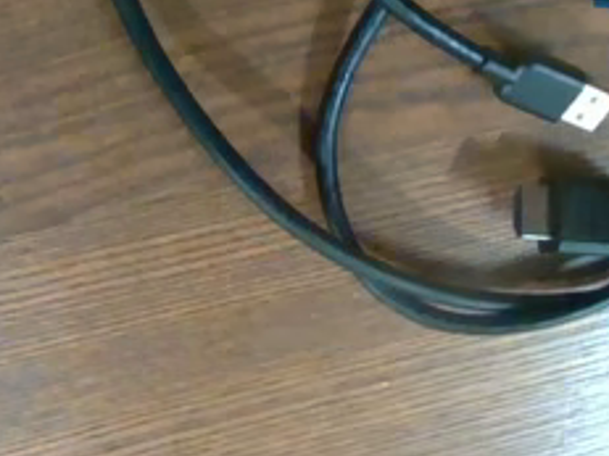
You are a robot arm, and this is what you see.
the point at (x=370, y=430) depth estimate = 24 centimetres
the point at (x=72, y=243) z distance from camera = 22 centimetres
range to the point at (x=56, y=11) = 21 centimetres
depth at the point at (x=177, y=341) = 23 centimetres
